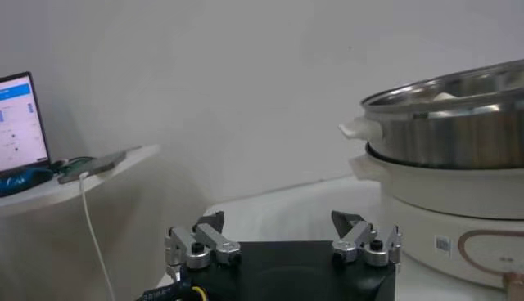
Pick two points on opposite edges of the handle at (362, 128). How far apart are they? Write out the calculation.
Actual size ~ 5.8 cm
Edges: (339, 128), (381, 128)
Size in pixels = 381 - 339 = 42 px
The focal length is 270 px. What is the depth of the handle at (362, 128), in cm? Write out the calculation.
Distance from the camera = focal length * actual size / size in pixels = 270 * 5.8 / 42 = 37.3 cm
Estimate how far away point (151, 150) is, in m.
0.649
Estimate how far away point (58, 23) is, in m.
0.697
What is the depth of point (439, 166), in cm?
28.8
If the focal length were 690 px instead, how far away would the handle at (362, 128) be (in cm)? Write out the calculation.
Distance from the camera = focal length * actual size / size in pixels = 690 * 5.8 / 42 = 95.3 cm
